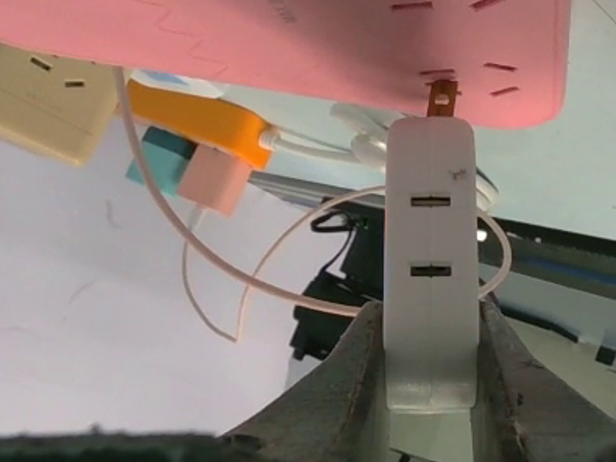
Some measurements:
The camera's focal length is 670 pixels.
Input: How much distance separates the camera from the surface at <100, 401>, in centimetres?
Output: 89.2 cm
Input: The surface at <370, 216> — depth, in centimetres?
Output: 67.3 cm
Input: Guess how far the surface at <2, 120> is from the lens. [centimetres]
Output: 27.4 cm
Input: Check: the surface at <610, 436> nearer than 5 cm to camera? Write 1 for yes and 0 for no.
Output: 0
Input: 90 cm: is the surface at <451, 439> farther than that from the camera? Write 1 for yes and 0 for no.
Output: 1
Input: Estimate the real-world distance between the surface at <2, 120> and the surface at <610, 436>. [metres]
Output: 0.259 m
